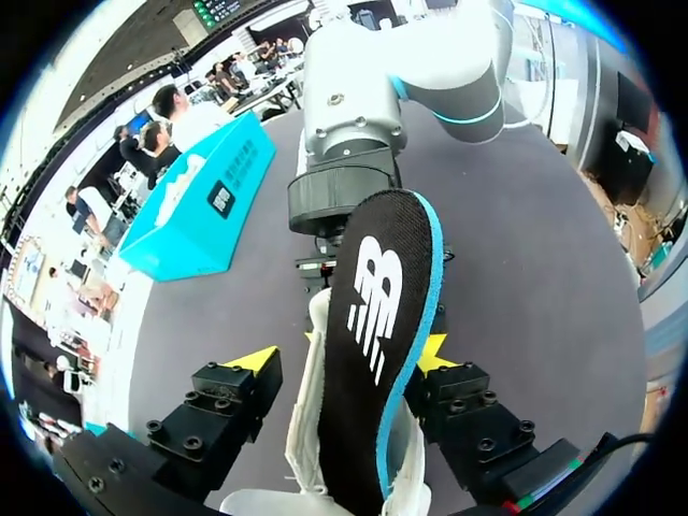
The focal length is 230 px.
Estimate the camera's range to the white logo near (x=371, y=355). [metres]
0.082 m
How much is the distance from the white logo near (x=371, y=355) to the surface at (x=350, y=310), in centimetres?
2.4 cm
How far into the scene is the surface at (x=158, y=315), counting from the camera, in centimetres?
37.2 cm
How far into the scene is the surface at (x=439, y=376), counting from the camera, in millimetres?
73 mm
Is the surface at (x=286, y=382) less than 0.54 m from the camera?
Yes
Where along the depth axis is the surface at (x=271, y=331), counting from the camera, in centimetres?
26.5 cm
